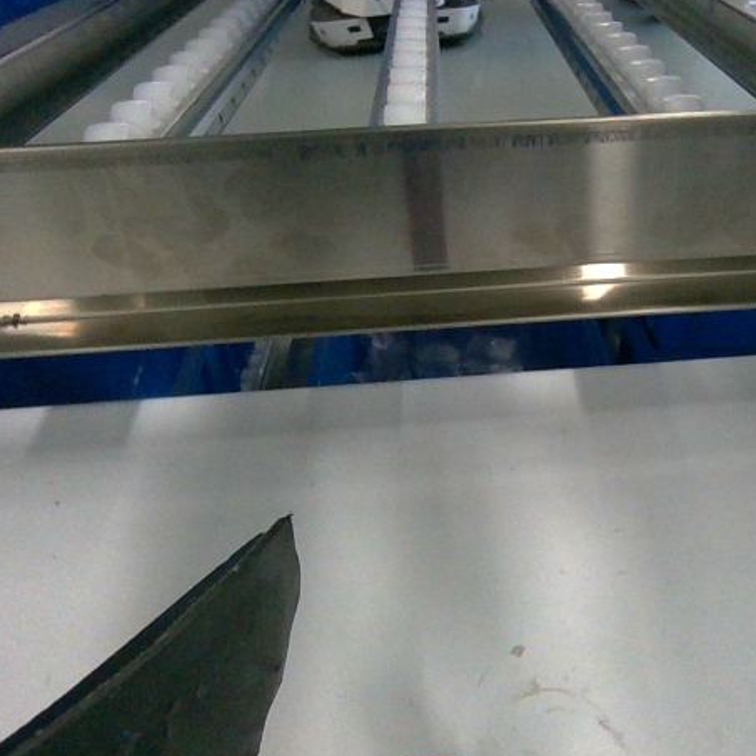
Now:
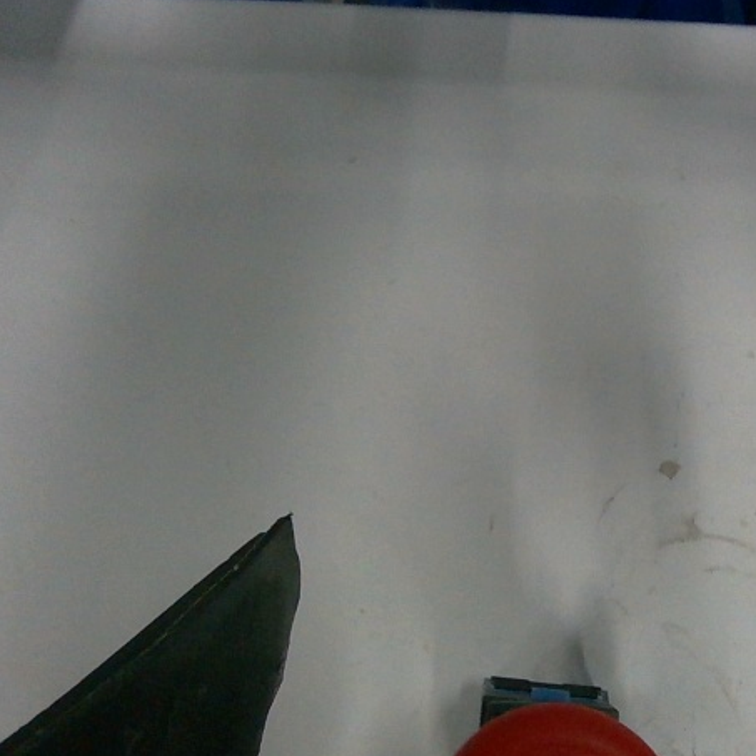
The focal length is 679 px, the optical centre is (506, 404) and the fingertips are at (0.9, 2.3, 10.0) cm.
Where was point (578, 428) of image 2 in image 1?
[460, 631]
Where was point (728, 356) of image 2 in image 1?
[548, 574]
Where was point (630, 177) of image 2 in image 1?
[481, 472]
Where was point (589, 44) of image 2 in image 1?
[451, 393]
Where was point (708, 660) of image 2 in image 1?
out of view
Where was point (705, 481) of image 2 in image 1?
[540, 655]
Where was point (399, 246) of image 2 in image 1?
[343, 535]
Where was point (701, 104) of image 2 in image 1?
[521, 421]
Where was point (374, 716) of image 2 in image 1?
out of view
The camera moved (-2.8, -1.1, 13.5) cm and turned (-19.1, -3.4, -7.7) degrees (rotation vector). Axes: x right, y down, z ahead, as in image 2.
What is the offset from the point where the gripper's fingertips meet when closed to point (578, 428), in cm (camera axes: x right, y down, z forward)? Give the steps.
In image 1: (460, 631)
Lens distortion: small
Without the rotation = (460, 631) rotated by (19.1, 3.4, 7.7) degrees = (488, 392)
Disparity in x = 488 - 578 = -90 px
Pixels from centre = 488 - 506 = -18 px
Depth = (focal length * move right - pixels from centre * move ahead) / disparity = (679 * (-2.8) - (-18) * 13.5) / (-90) = (-1901.2 - (-243)) / (-90) = -1658.2 / (-90) = 18.4 cm
Right of the camera = (x - centre x) * depth / focal length = (578 - 506) * 18.4 / 679 = 2.0 cm
Down from the camera = (y - centre y) * depth / focal length = (428 - 404) * 18.4 / 679 = 0.7 cm
From the fingertips = (right, down, depth) - fingertips = (2.0, 0.7, 18.4) - (0.9, 2.3, 10.0) = (1.1, -1.6, 8.4) cm
Between the fingers? no
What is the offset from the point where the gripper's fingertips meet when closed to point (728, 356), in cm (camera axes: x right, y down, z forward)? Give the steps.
In image 1: (548, 574)
Lens distortion: small
Without the rotation = (548, 574) rotated by (19.1, 3.4, 7.7) degrees = (580, 352)
Disparity in x = 580 - 728 = -148 px
Pixels from centre = 580 - 506 = 74 px
Depth = (focal length * move right - pixels from centre * move ahead) / disparity = (679 * (-2.8) - 74 * 13.5) / (-148) = (-1901.2 - 999) / (-148) = -2900.2 / (-148) = 19.6 cm
Right of the camera = (x - centre x) * depth / focal length = (728 - 506) * 19.6 / 679 = 6.4 cm
Down from the camera = (y - centre y) * depth / focal length = (356 - 404) * 19.6 / 679 = -1.4 cm
From the fingertips = (right, down, depth) - fingertips = (6.4, -1.4, 19.6) - (0.9, 2.3, 10.0) = (5.5, -3.7, 9.6) cm
Between the fingers? no
